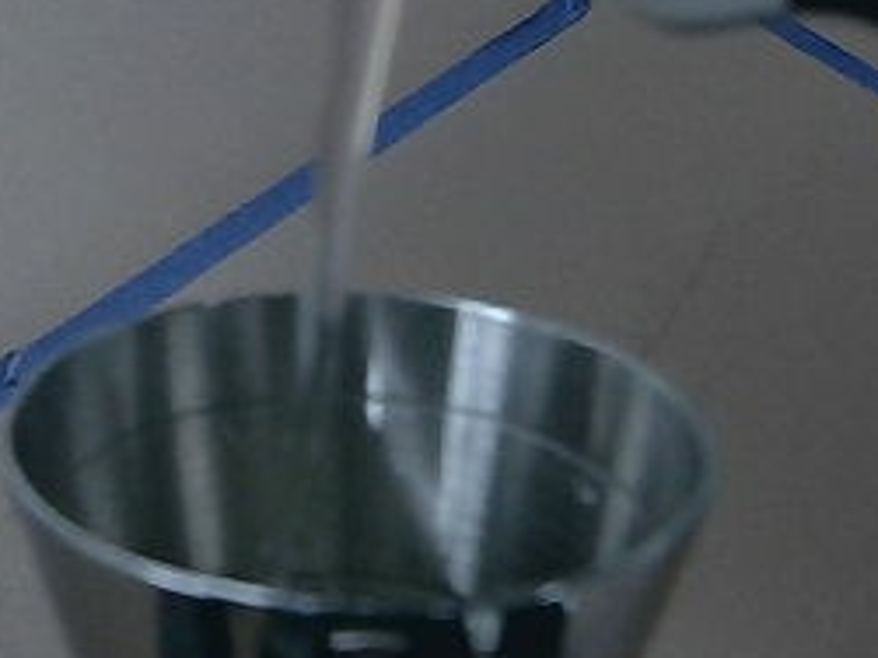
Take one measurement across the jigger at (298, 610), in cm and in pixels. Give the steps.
True size ~ 4.7 cm
Edges: (57, 610), (659, 610)
Size in the image = 659 - 57 = 602 px
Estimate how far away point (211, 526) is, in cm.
14.7
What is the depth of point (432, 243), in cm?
40.9
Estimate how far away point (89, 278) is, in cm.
38.8
